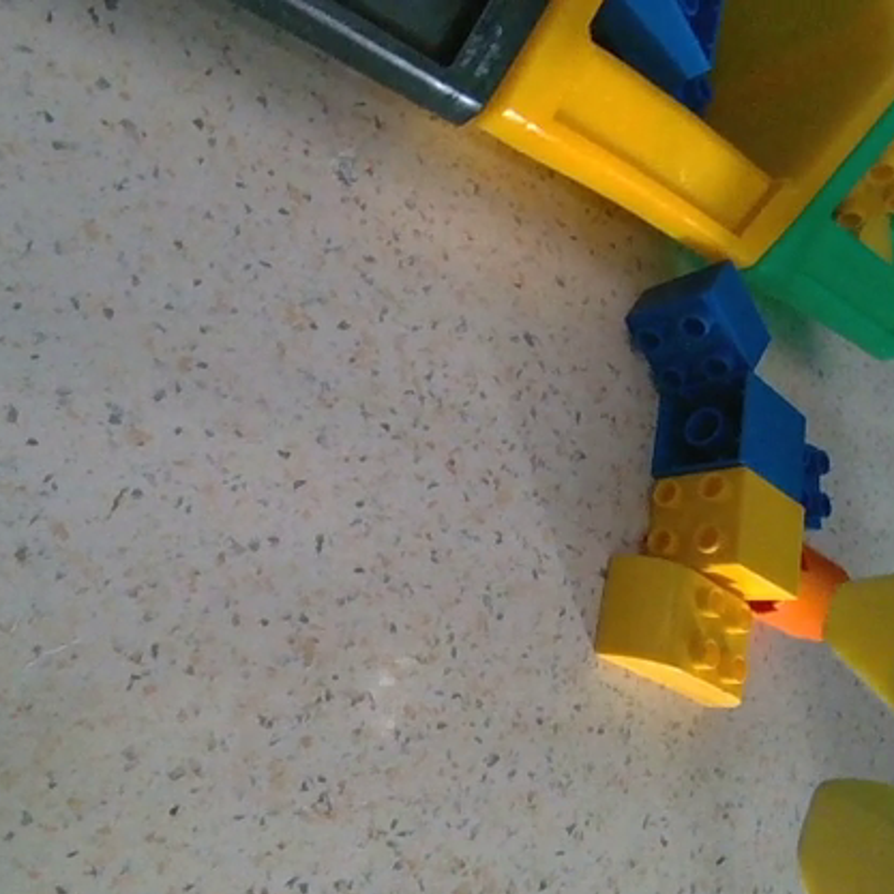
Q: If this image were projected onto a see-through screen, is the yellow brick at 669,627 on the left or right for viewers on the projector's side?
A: Right.
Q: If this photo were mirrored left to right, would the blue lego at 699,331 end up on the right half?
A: No.
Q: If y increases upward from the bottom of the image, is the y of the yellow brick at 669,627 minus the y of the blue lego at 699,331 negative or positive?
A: Negative.
